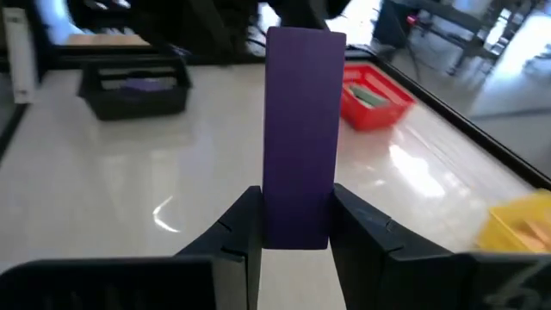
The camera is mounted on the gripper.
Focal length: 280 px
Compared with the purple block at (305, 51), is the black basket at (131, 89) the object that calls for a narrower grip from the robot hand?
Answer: no
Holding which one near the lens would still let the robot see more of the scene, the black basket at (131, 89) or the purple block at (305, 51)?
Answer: the purple block
